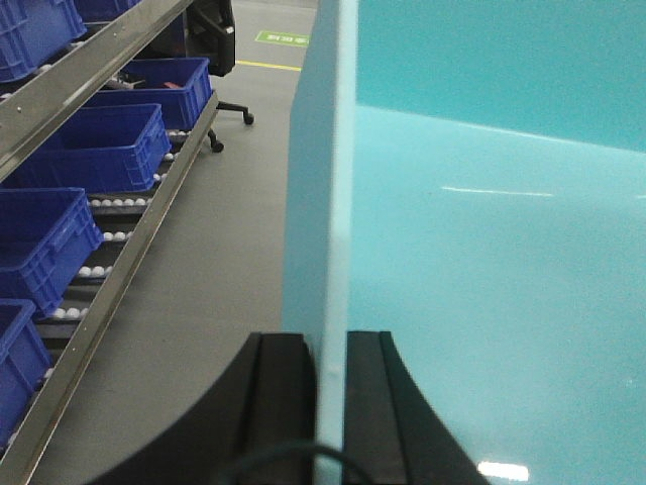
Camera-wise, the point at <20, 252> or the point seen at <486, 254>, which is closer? the point seen at <486, 254>
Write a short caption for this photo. A wrist camera's view of a glossy light blue surface beside a rack of plastic crates.
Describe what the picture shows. Dark gripper fingers point toward a large, shiny light blue surface with a pale edge, while blue plastic crates sit on a metal roller rack to the left above a grey floor.
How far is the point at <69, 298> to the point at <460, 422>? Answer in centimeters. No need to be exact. 122 centimetres
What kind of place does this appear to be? An indoor industrial or warehouse-style workspace
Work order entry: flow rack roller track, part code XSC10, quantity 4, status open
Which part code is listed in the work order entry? XSC10
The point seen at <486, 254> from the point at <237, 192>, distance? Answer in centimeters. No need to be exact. 186 centimetres
